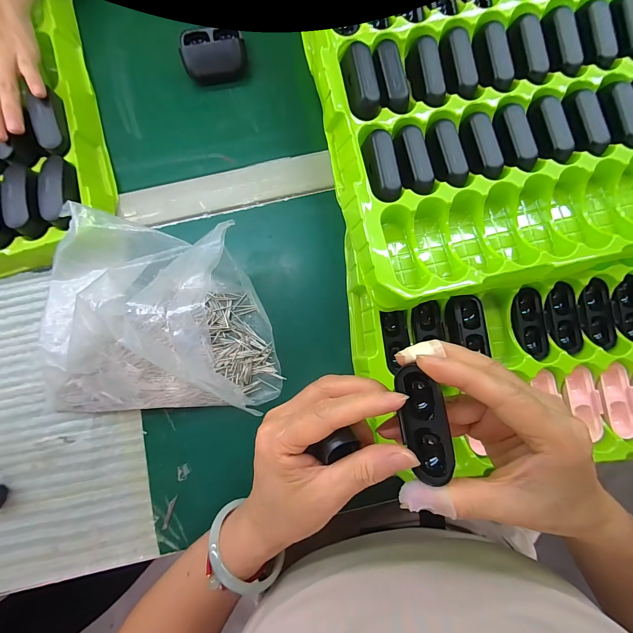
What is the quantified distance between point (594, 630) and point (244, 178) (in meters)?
0.415

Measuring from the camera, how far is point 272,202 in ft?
0.996

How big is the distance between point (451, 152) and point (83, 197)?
0.327 meters

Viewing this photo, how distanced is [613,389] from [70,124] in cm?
55.7

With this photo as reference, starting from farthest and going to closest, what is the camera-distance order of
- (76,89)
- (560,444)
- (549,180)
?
1. (76,89)
2. (549,180)
3. (560,444)

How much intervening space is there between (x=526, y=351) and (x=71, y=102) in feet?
1.596

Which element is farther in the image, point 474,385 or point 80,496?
point 80,496

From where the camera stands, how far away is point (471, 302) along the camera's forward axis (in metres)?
0.273

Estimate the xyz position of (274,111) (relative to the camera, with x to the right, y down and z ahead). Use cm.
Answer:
(-4.4, -21.6, 32.8)

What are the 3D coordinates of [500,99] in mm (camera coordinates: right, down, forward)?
(157, -185, 266)

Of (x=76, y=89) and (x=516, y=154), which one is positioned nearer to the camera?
(x=516, y=154)

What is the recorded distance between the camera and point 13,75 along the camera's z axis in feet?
0.927

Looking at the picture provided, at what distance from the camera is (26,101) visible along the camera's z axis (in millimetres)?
282

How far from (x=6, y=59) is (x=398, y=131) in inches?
14.02

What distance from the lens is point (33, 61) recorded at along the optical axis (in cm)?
28.4

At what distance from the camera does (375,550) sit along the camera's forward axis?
0.239m

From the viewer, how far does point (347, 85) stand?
0.877ft

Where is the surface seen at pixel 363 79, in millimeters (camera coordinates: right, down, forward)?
(39, -195, 256)

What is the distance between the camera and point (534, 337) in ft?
0.925

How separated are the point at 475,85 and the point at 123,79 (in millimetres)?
356

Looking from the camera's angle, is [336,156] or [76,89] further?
[76,89]

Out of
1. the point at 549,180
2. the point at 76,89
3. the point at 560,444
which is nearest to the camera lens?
the point at 560,444

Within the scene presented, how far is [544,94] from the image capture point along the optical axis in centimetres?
26.6
